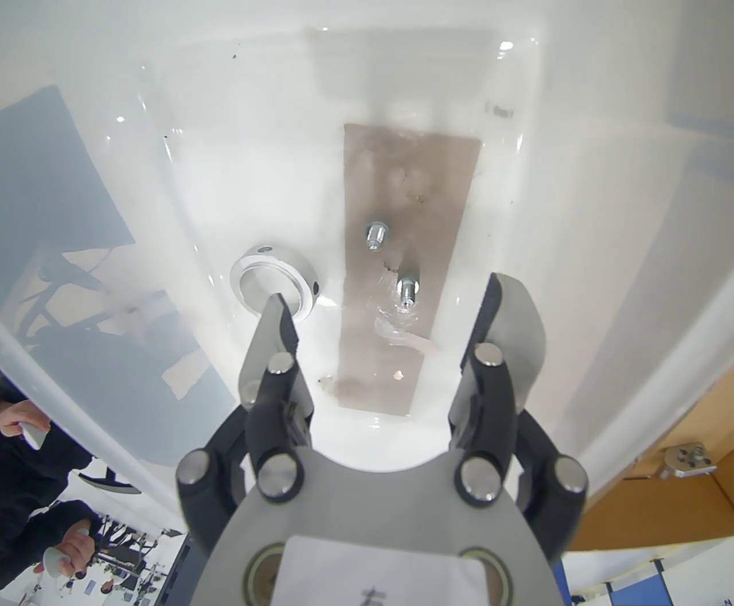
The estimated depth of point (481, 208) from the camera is 13.5 cm.
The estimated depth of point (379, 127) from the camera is 11.8 cm.
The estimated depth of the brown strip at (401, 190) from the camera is 13.2 cm.
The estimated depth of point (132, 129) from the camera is 12.3 cm.
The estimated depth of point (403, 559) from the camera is 4.6 cm.
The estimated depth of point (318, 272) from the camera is 16.3 cm.
